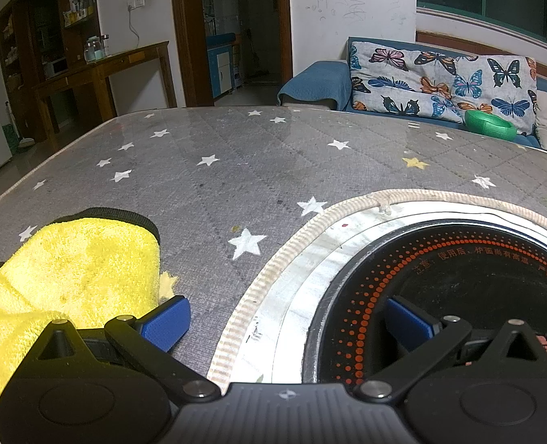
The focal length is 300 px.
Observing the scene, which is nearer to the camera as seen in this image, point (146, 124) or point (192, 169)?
point (192, 169)

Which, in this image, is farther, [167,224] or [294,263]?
[167,224]

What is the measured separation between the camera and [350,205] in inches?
9.78

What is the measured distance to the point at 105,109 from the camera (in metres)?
1.443

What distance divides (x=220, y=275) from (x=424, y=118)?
4.583 feet

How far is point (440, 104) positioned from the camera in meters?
1.248

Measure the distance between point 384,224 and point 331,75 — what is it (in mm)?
1173

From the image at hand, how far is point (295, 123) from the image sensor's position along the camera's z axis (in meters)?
0.411

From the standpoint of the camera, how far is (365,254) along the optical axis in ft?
0.641

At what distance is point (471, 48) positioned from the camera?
1410 mm

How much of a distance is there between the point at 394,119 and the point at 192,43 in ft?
6.551

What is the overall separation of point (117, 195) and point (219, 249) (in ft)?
0.482

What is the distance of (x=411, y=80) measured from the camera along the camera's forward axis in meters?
1.295

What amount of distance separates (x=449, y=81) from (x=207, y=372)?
1707 millimetres

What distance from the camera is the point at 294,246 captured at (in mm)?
212

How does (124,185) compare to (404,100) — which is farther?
(404,100)

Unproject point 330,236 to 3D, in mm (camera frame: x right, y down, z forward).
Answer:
(42, 11, 218)

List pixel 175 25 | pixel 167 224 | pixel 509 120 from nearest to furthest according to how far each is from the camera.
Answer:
pixel 167 224, pixel 509 120, pixel 175 25

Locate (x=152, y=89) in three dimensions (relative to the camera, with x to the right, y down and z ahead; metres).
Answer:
(-0.966, -1.040, 2.031)

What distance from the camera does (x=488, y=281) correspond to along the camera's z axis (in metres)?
0.168

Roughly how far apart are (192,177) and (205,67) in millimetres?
2161

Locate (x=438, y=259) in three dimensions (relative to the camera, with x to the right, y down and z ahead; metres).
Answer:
(0.118, 0.027, 0.189)

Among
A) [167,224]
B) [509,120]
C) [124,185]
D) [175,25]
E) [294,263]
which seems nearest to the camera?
[294,263]
